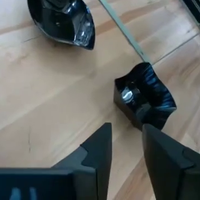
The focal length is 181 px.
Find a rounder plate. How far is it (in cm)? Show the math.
Location: (62, 23)
Endpoints: (35, 25), (94, 25)
Apparent size = 94 − 35 = 59 px
True size ≈ 6.8 cm
Distance = focal length × true size / apparent size = 181 × 6.8 / 59 = 20.9 cm
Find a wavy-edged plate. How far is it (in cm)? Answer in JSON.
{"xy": [145, 103], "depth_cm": 28.0}
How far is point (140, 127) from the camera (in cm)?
25.2
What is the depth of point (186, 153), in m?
0.069
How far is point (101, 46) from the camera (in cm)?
27.4
